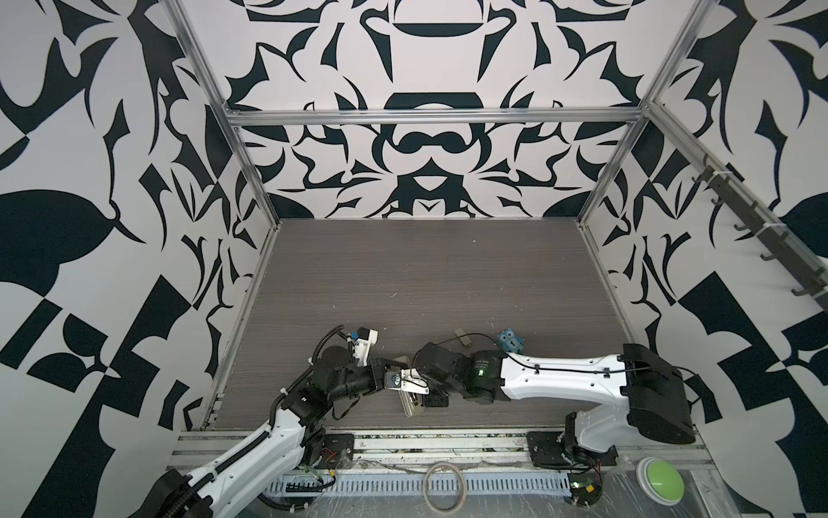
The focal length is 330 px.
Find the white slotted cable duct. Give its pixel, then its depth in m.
(525, 483), 0.721 m
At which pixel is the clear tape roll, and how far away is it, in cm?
(464, 488), 69.4 cm
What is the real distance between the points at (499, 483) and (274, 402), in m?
0.51
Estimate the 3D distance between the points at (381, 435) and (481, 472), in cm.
24.1
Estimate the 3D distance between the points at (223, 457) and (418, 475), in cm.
42.0
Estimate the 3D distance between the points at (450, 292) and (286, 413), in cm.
58.2
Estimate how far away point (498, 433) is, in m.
0.79
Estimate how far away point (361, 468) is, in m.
0.73
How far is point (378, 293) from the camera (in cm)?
104.1
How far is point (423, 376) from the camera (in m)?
0.68
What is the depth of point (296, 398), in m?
0.64
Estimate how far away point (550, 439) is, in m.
0.77
